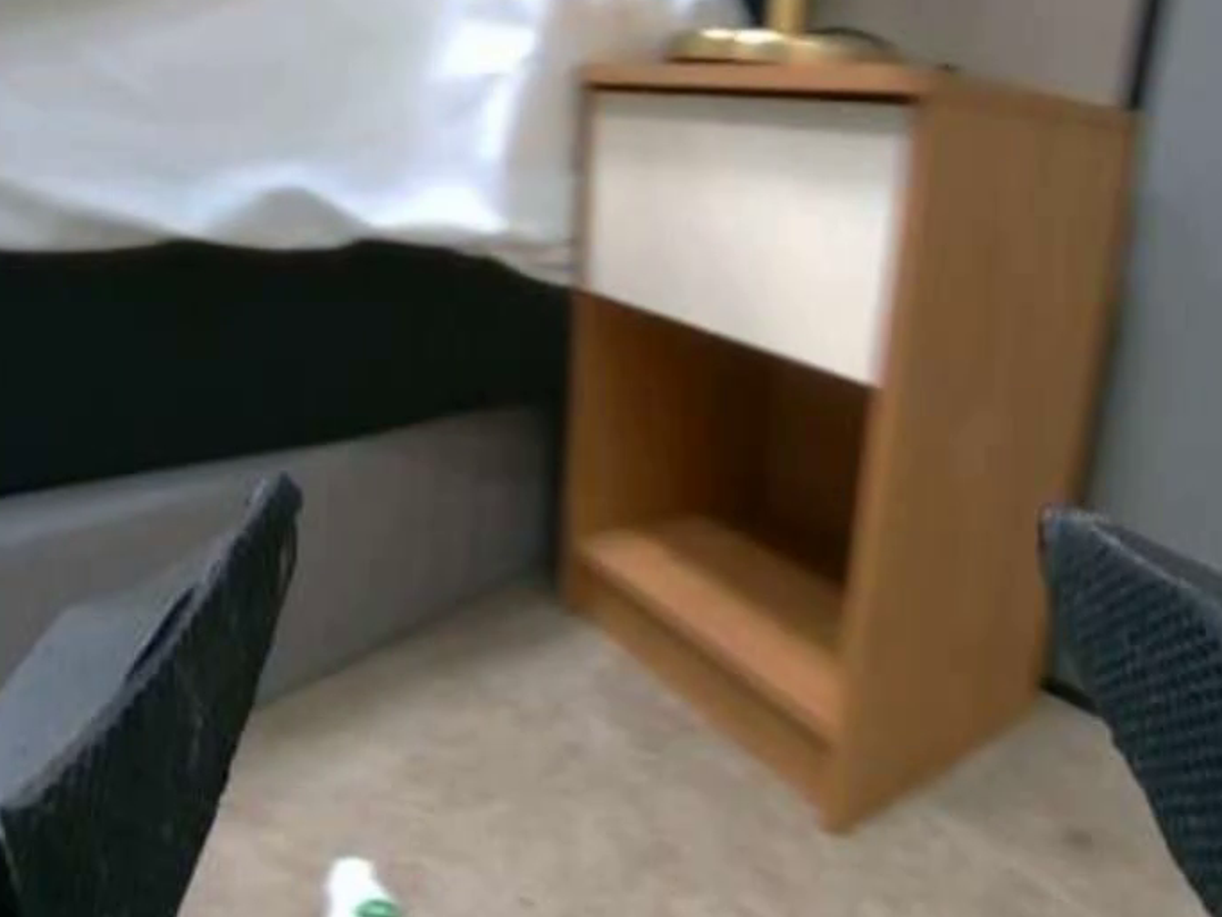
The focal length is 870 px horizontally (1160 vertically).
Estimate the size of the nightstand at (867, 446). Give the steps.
Real span ≈ 49.9 cm
Opposite edges: (570, 432), (1084, 457)
Span in pixels = sqrt((1084 - 570)^2 + (457 - 432)^2) = 515 px
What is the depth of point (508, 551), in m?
1.025
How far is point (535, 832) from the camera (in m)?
0.681
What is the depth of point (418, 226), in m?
0.726
